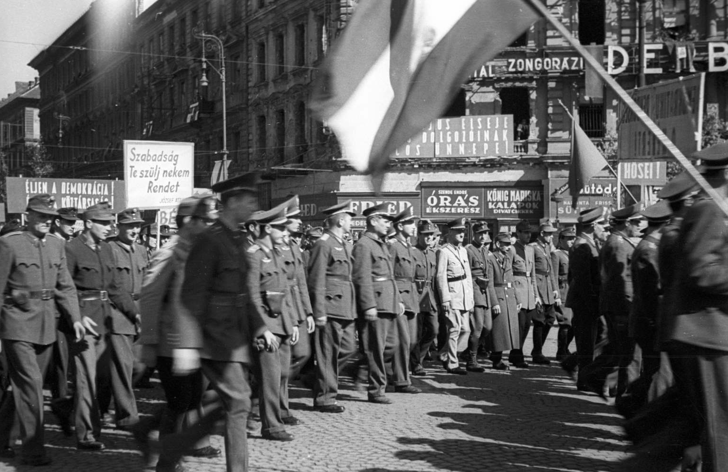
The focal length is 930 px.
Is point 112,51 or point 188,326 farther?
point 112,51

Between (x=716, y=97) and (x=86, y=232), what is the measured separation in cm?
2901

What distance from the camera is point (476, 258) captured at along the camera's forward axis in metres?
13.0

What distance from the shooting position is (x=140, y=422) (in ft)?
21.1

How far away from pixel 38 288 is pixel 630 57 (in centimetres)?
2871

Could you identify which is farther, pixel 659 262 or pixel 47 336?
pixel 47 336

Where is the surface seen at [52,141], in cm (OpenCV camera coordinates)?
(-2322, -708, 6987)

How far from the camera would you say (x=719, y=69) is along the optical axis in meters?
32.2

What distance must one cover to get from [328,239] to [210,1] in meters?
26.2

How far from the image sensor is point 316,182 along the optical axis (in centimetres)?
3699

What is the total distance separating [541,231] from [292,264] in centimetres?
643

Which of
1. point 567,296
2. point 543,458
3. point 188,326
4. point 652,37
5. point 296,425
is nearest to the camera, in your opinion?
point 188,326

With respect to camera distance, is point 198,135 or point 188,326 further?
point 198,135

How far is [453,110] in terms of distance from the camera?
35037mm

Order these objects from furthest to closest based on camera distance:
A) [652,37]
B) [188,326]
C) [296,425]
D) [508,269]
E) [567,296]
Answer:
1. [652,37]
2. [508,269]
3. [567,296]
4. [296,425]
5. [188,326]

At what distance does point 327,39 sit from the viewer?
3663 centimetres

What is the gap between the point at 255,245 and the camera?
26.3ft

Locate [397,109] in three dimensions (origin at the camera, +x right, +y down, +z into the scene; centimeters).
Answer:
(19, -70, 517)

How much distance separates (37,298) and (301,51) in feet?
107

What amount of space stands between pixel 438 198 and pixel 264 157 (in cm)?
1038

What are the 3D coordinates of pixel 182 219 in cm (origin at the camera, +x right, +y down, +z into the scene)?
(-127, -12, 656)

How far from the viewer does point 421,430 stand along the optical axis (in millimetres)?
8108

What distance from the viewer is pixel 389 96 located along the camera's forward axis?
517 centimetres
